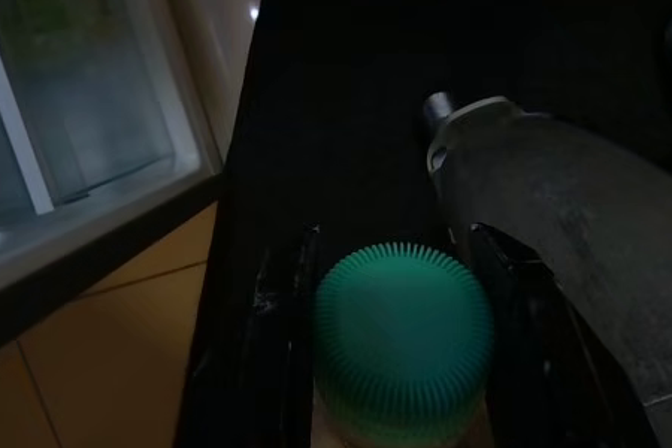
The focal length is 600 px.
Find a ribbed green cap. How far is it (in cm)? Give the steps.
Position in the image: (402, 314)
Opposite edges: (315, 347), (492, 347)
Size in pixels = 492 - 315 = 177 px
Actual size ≈ 2.7 cm
Distance = focal length × actual size / size in pixels = 600 × 2.7 / 177 = 9.2 cm
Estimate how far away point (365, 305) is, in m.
0.09
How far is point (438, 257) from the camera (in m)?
0.10
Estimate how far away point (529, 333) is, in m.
0.08
